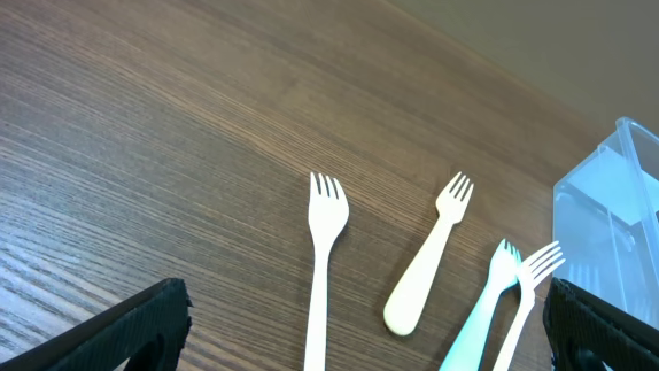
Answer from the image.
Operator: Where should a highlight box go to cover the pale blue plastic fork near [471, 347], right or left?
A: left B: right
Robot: B
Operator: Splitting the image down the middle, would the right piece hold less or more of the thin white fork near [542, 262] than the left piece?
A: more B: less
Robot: A
